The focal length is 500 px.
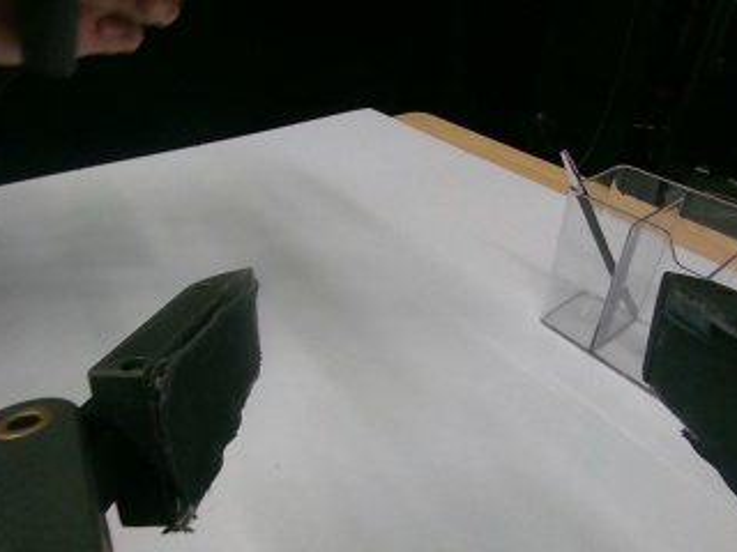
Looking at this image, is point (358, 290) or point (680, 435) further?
point (358, 290)

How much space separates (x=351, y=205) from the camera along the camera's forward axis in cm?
47.5

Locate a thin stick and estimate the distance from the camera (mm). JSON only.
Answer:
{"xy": [595, 233], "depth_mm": 275}

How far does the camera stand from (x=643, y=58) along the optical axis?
128.9 cm

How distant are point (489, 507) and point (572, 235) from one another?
0.520 feet

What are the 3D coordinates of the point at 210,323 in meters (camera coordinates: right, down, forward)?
(-0.024, 0.007, 0.078)

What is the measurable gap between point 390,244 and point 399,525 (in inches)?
9.39

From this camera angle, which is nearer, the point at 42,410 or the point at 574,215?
the point at 42,410

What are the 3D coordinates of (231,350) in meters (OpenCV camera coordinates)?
(-0.022, 0.012, 0.084)

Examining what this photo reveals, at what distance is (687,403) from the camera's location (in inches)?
3.06

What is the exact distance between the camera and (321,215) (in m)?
0.462

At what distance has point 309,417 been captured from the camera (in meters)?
0.279

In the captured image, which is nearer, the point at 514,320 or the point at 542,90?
the point at 514,320

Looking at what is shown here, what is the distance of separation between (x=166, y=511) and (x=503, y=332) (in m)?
0.286

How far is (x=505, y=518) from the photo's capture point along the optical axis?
228mm

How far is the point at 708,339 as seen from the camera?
0.073 m

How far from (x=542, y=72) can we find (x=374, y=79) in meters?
0.477

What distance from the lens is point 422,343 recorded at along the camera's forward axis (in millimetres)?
323
